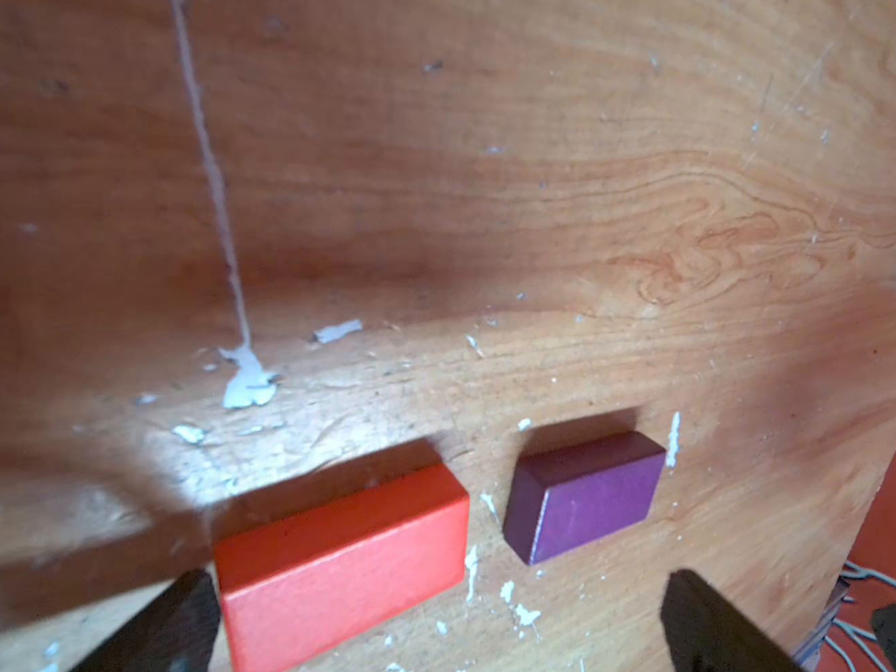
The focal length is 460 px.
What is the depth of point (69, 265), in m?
0.073
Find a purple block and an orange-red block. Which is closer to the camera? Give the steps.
Purple block: at (586, 497), depth ≈ 14.6 cm
Orange-red block: at (341, 568), depth ≈ 10.2 cm
Comparison: 10.2 < 14.6
Answer: orange-red block
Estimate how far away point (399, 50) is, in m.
0.088
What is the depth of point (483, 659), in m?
0.172
